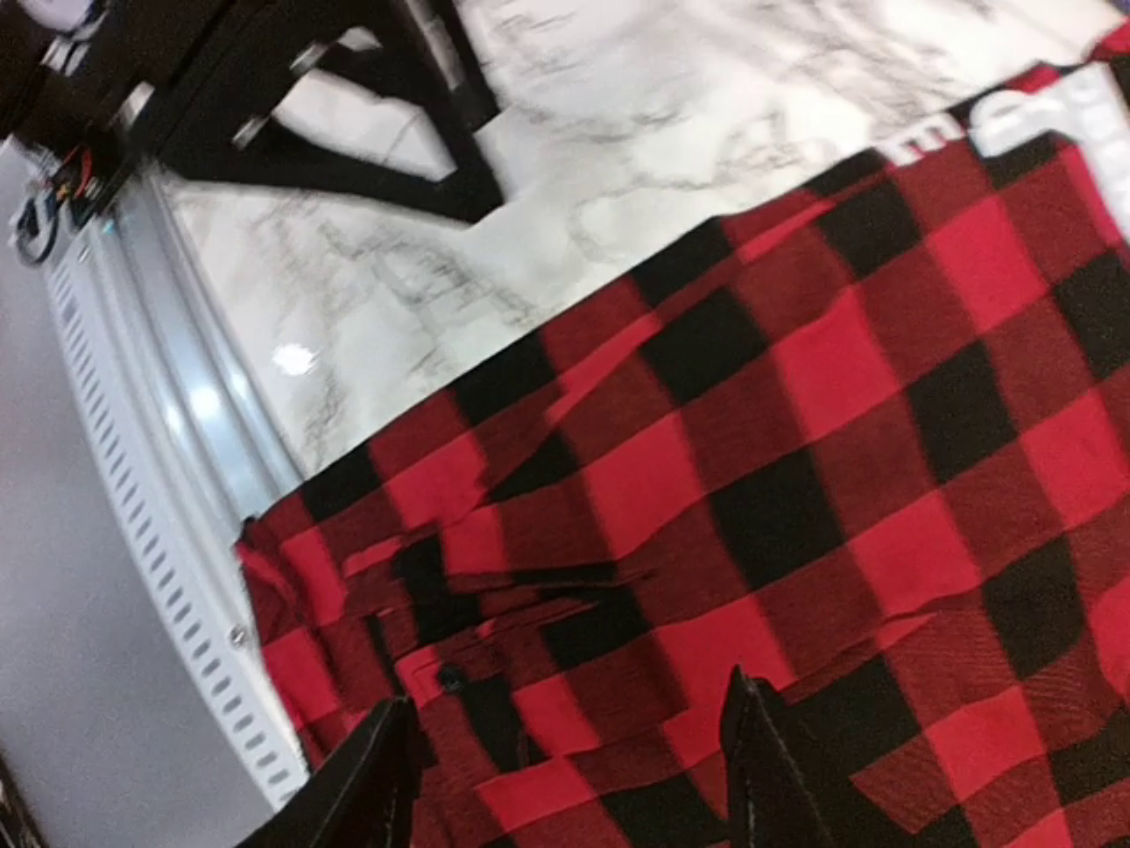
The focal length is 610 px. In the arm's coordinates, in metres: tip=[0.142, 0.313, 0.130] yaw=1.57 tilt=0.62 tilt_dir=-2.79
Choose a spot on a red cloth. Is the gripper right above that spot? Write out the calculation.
Red cloth: pixel (814, 454)
Where the gripper would land: (631, 612)
Error right in the picture ≈ 0.061 m
Error up in the picture ≈ 0.050 m
Picture right, in the arm's axes = (cos(yaw), sin(yaw)) = (cos(1.57), sin(1.57)) = (0.001, 1.000)
Picture up, in the arm's axes = (-sin(yaw), cos(yaw)) = (-1.000, 0.001)
Move = error right × picture right + error up × picture up = 0.061 × (0.001, 1.000) + 0.050 × (-1.000, 0.001) = (-0.050, 0.061) m
New position = tip + move = (0.142, 0.313) + (-0.050, 0.061) = (0.092, 0.374) m
Distance to move = √((-0.050)² + 0.061²) = 0.079 m
Lined up (within 0.02 m)? 0.079 ≥ 0.02, so no
